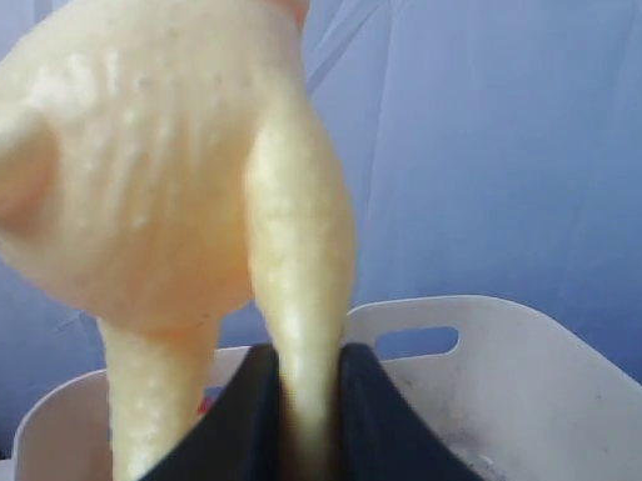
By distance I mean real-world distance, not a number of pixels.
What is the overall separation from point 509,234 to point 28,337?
51.8cm

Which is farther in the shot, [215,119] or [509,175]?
[509,175]

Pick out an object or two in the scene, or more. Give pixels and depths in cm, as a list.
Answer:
- yellow rubber chicken (145, 151): 9.6 cm
- slot handle (413, 341): 59.9 cm

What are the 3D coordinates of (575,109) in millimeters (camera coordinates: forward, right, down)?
(642, 261, -136)

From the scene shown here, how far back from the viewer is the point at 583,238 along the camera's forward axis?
28.05 inches

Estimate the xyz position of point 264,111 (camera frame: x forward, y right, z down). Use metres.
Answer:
(0.102, -0.009, -0.021)

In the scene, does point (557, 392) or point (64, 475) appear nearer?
point (64, 475)

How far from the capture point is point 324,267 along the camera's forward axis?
0.102m

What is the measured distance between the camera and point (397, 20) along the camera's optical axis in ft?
1.837

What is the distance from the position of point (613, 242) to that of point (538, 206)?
117 millimetres

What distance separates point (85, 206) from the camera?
9.8 centimetres

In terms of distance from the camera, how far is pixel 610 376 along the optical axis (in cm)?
43.0

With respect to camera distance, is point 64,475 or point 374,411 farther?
point 64,475

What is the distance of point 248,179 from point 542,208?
0.633 meters

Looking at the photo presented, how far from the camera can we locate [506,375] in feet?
1.662

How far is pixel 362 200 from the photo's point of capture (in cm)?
62.5

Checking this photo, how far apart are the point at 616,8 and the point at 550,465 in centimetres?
43.3

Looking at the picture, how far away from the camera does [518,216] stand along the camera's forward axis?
0.679 m
